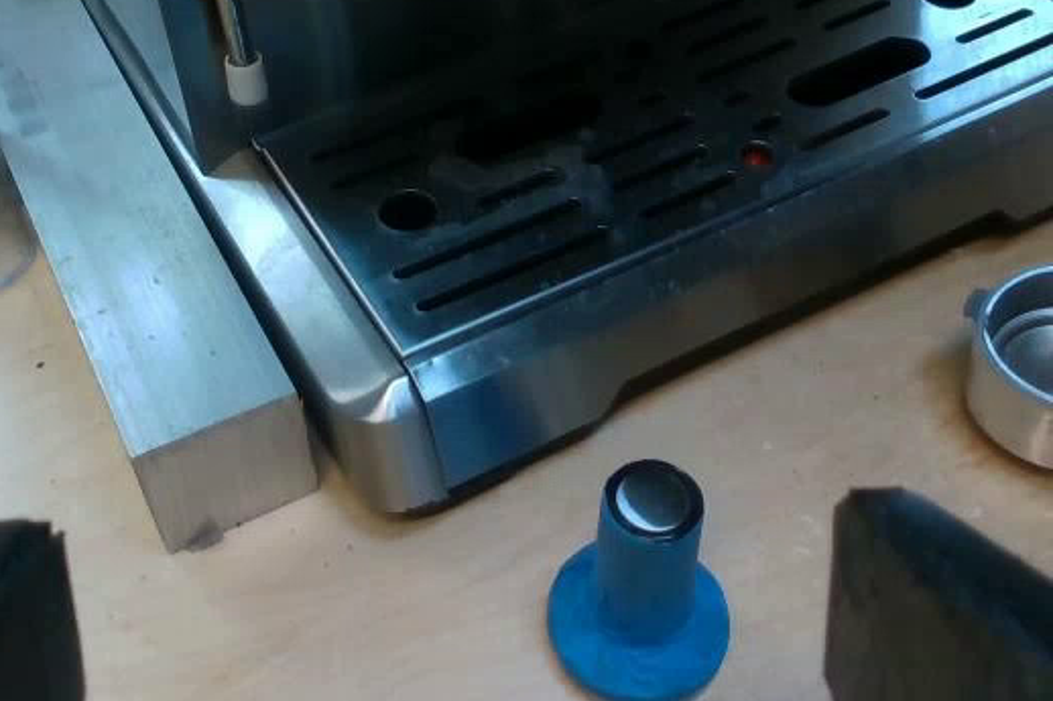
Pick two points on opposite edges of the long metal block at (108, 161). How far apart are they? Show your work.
Actual span ~ 5.0 cm
Edge pixels: (23, 197), (158, 141)
Span in the image = sqrt((158 - 23)**2 + (197 - 141)**2) = 146 px
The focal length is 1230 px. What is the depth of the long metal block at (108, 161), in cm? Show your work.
Distance = focal length * actual span / span in the image = 1230 * 5.0 / 146 = 42.1 cm
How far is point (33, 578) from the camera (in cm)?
10.8
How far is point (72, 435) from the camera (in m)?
0.415
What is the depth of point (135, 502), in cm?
39.5
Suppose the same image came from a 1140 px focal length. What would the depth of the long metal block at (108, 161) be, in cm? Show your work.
Distance = focal length * actual span / span in the image = 1140 * 5.0 / 146 = 39.0 cm
